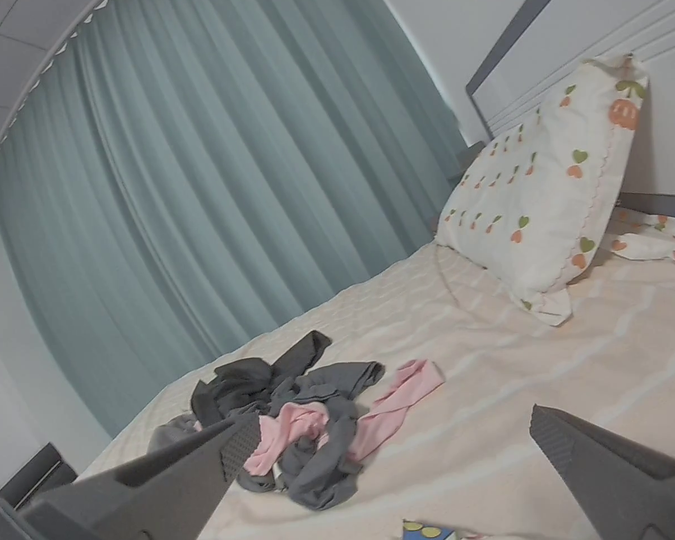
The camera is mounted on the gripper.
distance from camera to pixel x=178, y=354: 1.65 m
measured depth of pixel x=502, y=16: 0.47 m
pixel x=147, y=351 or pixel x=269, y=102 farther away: pixel x=147, y=351
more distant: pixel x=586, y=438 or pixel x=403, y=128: pixel x=403, y=128
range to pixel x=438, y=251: 0.86 m
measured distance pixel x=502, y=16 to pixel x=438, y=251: 0.67 m
